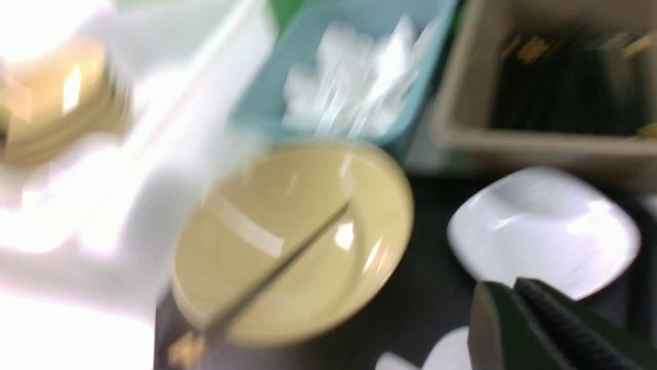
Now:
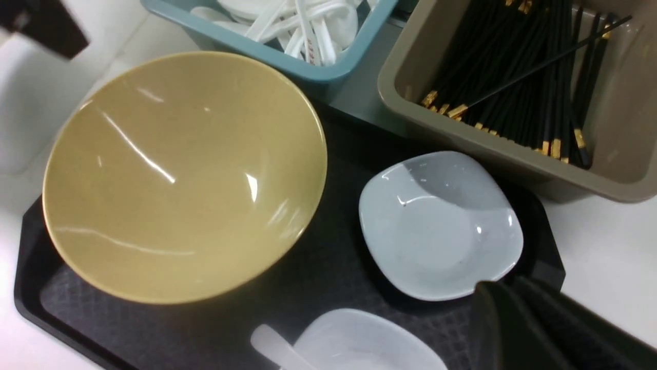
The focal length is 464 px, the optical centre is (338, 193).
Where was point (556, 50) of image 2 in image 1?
[597, 73]
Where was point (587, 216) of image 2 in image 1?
out of view
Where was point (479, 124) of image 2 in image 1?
hidden
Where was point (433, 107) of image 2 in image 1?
hidden
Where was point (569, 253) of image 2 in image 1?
out of view
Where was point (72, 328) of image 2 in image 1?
out of view
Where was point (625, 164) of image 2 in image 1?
out of view
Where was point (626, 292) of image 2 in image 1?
out of view
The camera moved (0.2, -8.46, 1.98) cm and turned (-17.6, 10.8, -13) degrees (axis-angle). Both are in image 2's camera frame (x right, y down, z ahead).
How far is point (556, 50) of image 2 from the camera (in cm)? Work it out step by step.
In image 1: (597, 73)
Lens distortion: small
Corrected for the turn = (597, 73) rotated by (17.6, -10.8, 13) degrees = (550, -20)
Parallax in y = -20 - 50 = -70 px
Pixels from centre = -20 - 193 = -213 px
Depth = (focal length * move down - pixels from centre * move ahead) / parallax = (464 * (-8.46) - (-213) * 1.98) / (-70) = (-3925.44 - (-421.74)) / (-70) = -3503.7 / (-70) = 50.1 cm
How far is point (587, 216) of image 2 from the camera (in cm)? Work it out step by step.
In image 1: out of view, so can't triangulate
Depth by eye ≈ 43.3 cm
